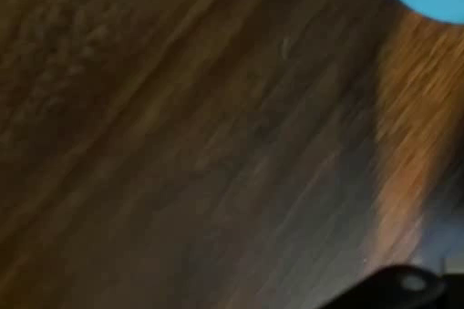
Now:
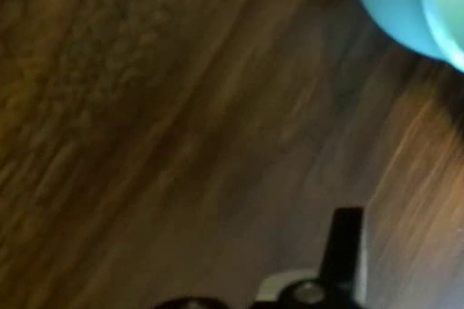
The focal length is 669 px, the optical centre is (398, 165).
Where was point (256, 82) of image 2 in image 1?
[176, 115]
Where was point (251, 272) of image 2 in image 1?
[155, 285]
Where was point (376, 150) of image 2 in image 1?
[289, 183]
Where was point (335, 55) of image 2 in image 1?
[255, 95]
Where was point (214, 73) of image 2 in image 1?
[136, 104]
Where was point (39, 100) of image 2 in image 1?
out of view
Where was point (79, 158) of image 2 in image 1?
out of view
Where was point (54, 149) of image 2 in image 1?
out of view
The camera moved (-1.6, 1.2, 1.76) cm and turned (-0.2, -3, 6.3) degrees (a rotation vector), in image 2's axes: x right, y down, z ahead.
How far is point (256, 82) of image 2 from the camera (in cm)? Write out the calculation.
Match in image 1: (176, 115)
Lens distortion: small
Corrected for the turn = (176, 115) rotated by (0.2, 3, -6.3) degrees = (210, 136)
Disparity in y = 136 - 82 = 54 px
Pixels from centre = 136 - 165 = -29 px
Depth = (focal length * move down - pixels from centre * move ahead) / disparity = (669 * 1.2 - (-29) * 1.76) / 54 = (802.8 - (-51.04)) / 54 = 853.84 / 54 = 15.8 cm
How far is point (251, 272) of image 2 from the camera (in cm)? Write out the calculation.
Match in image 1: (155, 285)
Lens distortion: small
Corrected for the turn = (155, 285) rotated by (0.2, 3, -6.3) degrees = (208, 304)
Disparity in x = 208 - 251 = -43 px
Pixels from centre = 208 - 398 = -190 px
Depth = (focal length * move right - pixels from centre * move ahead) / disparity = (669 * (-1.6) - (-190) * 1.76) / (-43) = (-1070.4 - (-334.4)) / (-43) = -736 / (-43) = 17.1 cm
